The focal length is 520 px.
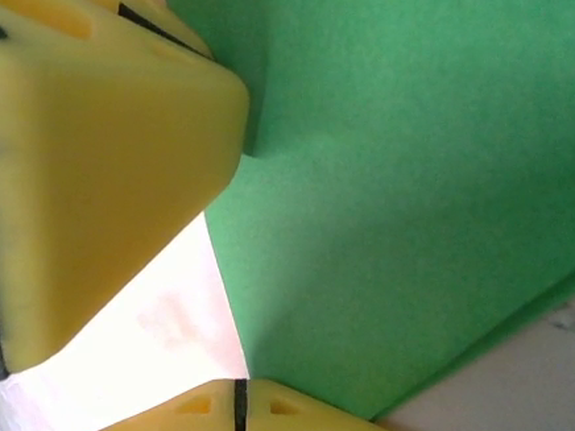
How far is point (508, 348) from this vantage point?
0.197 feet

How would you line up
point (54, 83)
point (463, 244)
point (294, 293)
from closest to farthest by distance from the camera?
point (54, 83), point (463, 244), point (294, 293)

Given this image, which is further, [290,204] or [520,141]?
[290,204]

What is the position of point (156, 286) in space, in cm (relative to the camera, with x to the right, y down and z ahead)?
(-2.9, 1.5, 11.1)

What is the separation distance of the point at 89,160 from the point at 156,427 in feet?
0.144

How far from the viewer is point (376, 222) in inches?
2.58

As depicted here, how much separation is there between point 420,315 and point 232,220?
0.033 m

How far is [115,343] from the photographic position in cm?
13.7

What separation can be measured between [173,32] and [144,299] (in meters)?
0.066

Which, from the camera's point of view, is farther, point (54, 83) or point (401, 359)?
point (401, 359)

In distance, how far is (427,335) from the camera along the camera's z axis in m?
0.066

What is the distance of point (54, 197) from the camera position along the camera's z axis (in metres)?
0.043

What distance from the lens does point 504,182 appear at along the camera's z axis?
0.176ft

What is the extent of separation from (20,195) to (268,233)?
4.3 centimetres

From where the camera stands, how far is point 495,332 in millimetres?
60

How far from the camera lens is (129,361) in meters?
0.134

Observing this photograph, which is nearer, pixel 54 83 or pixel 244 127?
pixel 54 83

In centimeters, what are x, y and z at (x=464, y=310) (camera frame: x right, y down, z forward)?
(2.0, 1.1, 6.1)

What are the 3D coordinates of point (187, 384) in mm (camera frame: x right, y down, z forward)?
(-23, 38, 116)

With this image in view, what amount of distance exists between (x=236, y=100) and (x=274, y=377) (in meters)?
0.050

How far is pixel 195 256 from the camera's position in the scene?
0.097 meters

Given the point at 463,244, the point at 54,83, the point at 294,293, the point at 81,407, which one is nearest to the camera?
the point at 54,83
